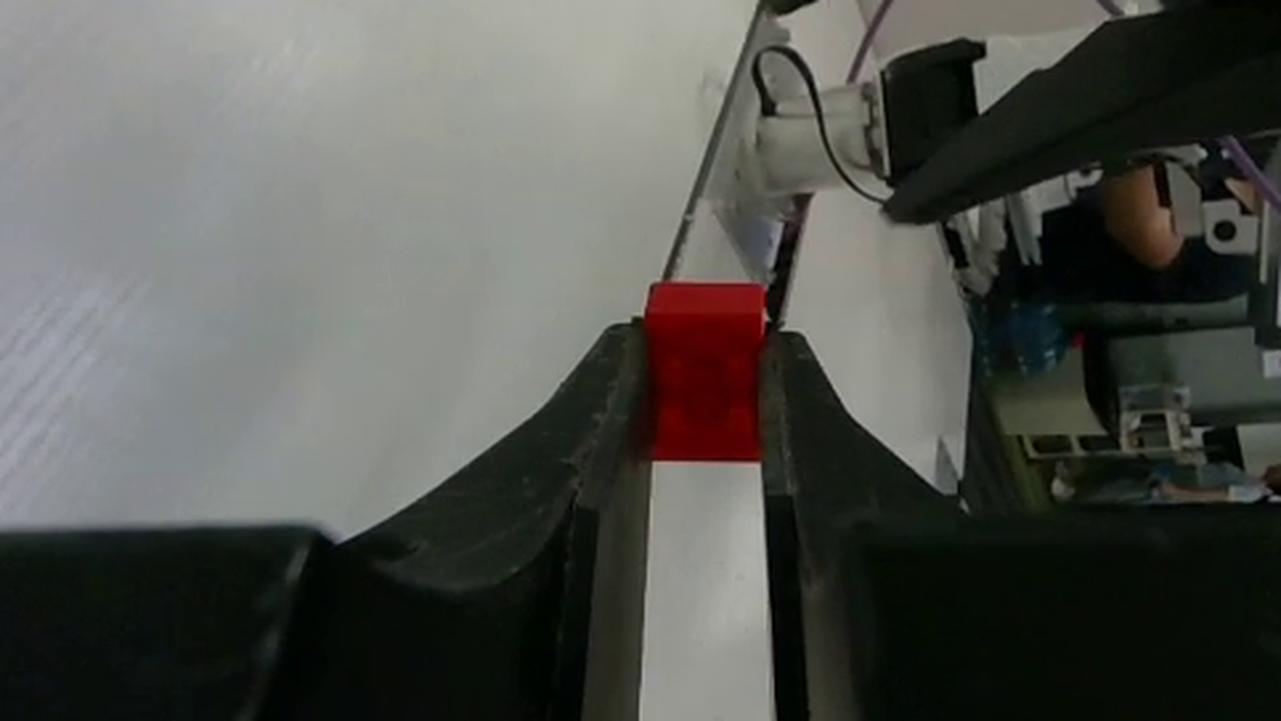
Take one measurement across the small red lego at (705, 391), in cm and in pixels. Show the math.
True size ≈ 2.4 cm
Endpoints: (705, 284), (705, 462)
Apparent size = 462 − 284 = 178 px
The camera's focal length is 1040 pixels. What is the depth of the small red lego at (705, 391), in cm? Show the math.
Depth = focal length × true size ÷ apparent size = 1040 × 2.4 ÷ 178 = 14.0 cm
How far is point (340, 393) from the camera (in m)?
0.333
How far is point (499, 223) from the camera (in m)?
0.423
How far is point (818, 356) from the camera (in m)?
0.753
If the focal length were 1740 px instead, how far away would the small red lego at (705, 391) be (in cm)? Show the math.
Depth = focal length × true size ÷ apparent size = 1740 × 2.4 ÷ 178 = 23.5 cm
